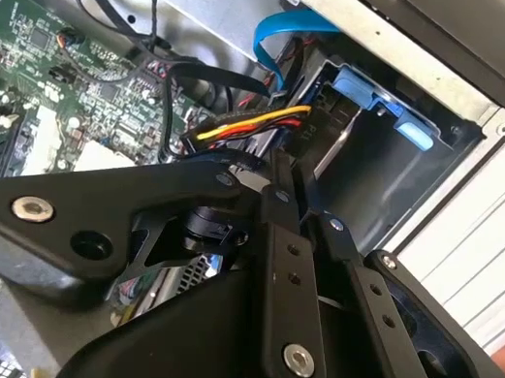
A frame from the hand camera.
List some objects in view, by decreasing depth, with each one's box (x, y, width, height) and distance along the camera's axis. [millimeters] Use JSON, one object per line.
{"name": "black cable", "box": [60, 47, 89, 38], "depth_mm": 283}
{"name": "black cable", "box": [281, 38, 24, 59], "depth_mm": 193}
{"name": "blue drive bracket", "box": [332, 67, 106, 84], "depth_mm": 147}
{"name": "blue flat cable", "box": [253, 10, 86, 80], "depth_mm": 143}
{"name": "black cable", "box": [180, 148, 90, 31], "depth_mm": 139}

